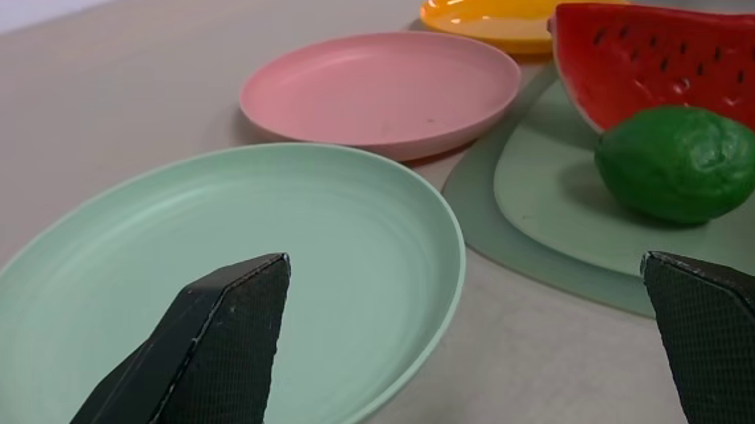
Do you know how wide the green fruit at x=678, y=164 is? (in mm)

My estimate is 67 millimeters.

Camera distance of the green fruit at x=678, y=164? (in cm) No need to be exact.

22 centimeters or so.

